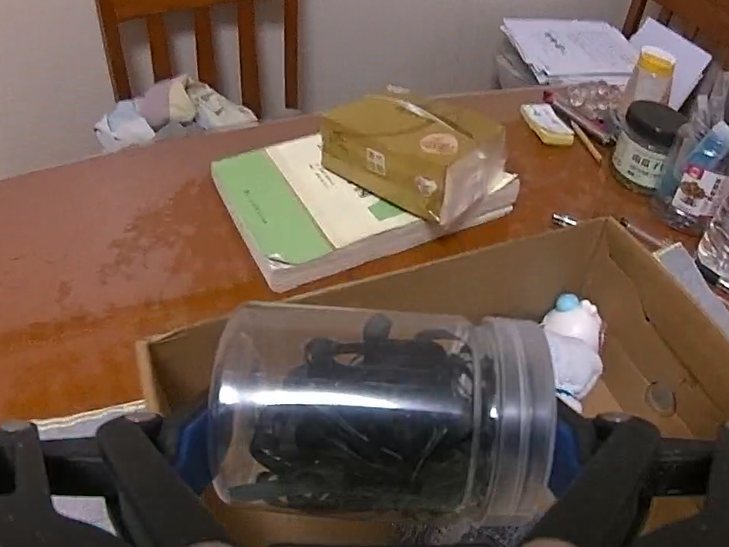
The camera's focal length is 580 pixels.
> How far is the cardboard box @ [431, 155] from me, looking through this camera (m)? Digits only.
0.427
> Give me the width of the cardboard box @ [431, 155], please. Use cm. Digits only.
9.5
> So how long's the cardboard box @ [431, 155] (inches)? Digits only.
6.0
